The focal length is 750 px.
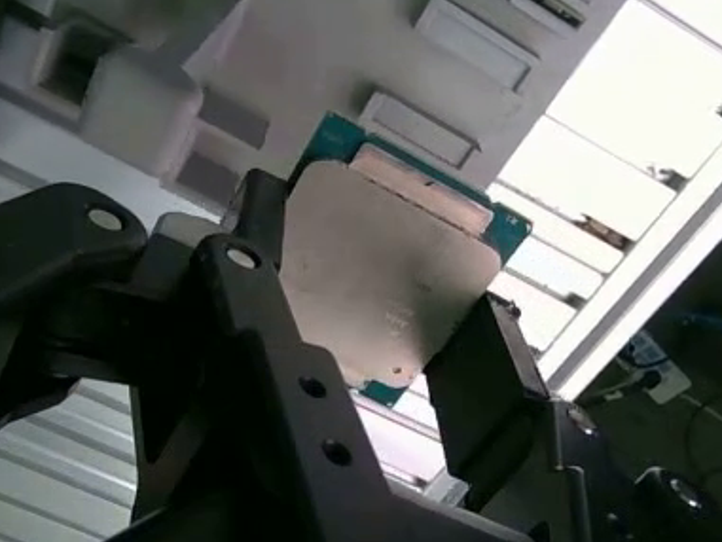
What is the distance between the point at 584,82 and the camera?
1.165 ft

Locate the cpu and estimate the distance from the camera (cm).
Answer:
(383, 279), 15.0 cm

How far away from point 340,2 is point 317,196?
0.712 feet

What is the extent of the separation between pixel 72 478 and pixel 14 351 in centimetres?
43.3

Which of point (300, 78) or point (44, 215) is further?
point (300, 78)

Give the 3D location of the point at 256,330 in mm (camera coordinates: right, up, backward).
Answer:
(-13, -7, -93)

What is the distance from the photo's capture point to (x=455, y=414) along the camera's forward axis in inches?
5.72

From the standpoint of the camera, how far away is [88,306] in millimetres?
101

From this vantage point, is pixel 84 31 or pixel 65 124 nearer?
pixel 84 31

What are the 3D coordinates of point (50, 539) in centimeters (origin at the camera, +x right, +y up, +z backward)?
(-22.1, -19.1, -51.4)

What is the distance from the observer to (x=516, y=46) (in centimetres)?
33.1

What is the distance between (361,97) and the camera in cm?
35.3

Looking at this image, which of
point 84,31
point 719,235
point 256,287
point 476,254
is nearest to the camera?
point 256,287

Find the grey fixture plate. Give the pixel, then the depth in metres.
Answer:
(290, 6), 0.333 metres

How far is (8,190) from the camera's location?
38.4 centimetres

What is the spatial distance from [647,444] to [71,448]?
4.292ft

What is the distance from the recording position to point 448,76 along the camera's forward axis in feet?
1.135

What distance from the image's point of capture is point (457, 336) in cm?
15.6

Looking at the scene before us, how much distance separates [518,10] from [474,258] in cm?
22.1
